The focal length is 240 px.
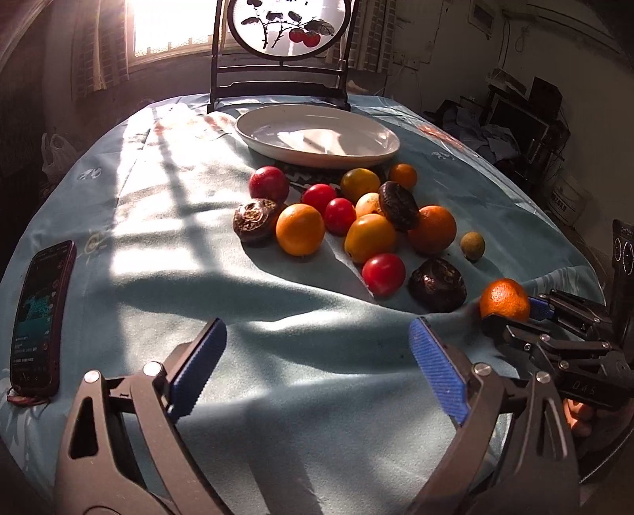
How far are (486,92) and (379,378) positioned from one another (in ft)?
6.383

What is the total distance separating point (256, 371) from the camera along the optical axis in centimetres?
12.5

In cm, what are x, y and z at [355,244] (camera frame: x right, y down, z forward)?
(2.9, -0.5, 18.2)

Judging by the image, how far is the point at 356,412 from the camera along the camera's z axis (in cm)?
10.6

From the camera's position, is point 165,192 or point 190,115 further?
point 190,115

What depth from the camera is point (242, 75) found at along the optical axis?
912mm

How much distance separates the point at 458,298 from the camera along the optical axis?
161 millimetres

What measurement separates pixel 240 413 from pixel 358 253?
0.136m

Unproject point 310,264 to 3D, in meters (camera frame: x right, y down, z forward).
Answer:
(-0.005, 0.010, 0.189)

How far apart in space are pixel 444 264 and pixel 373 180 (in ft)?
0.377

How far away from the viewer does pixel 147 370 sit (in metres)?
0.065

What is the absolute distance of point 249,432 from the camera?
9.2cm

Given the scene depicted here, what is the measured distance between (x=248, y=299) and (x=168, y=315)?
59 mm

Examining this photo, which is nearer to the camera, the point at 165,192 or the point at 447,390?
the point at 447,390

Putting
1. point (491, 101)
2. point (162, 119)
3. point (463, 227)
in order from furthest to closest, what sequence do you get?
point (491, 101)
point (162, 119)
point (463, 227)

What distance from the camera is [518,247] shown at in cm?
24.1

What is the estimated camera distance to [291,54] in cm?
46.8
